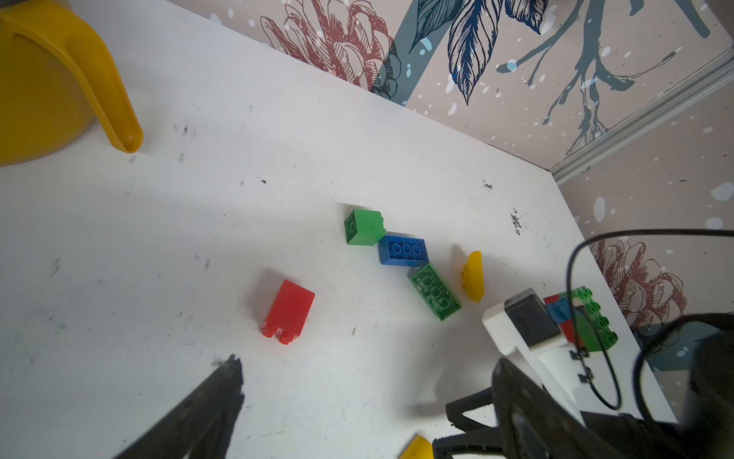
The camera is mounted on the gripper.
What would you say the width of the green brick located at column 439, row 297 is?
A: 9 mm
B: 18 mm
C: 36 mm

C

The blue brick located at column 401, row 251 is how far from the camera?
A: 334 mm
B: 233 mm

A

Tell me the distance from the camera to the green brick located at column 439, row 297.
A: 613 mm
B: 93 mm
C: 174 mm
D: 327 mm

D

